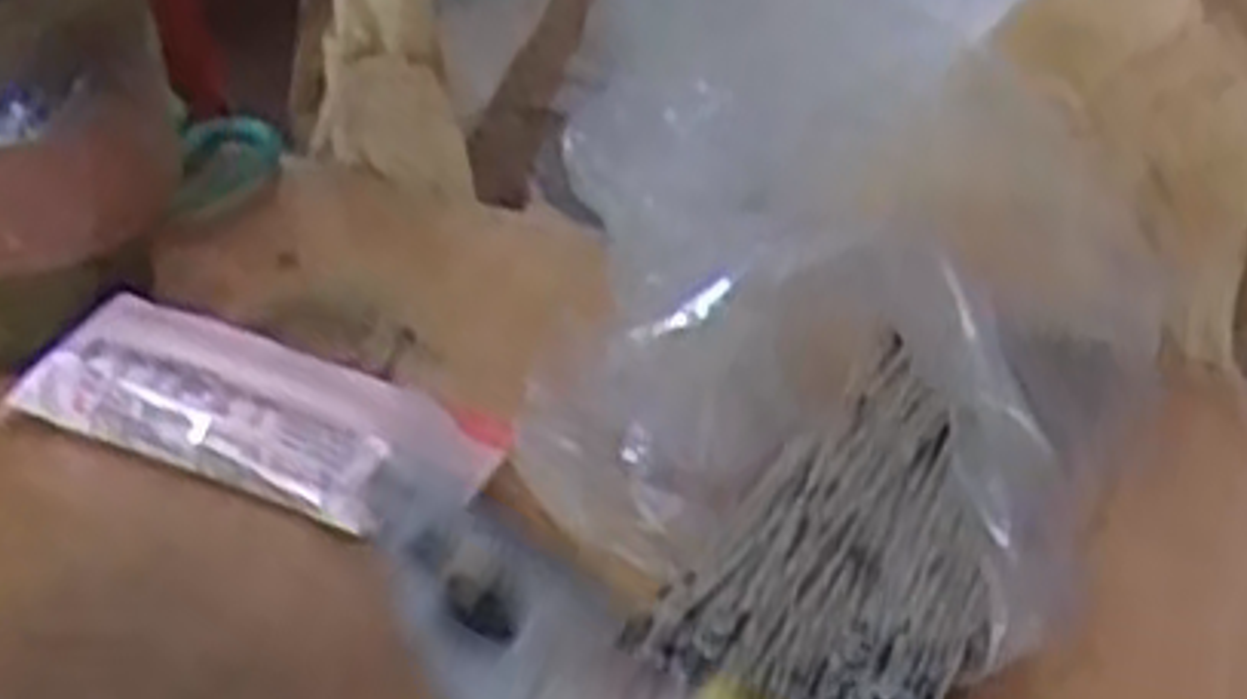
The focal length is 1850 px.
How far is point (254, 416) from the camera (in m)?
0.463
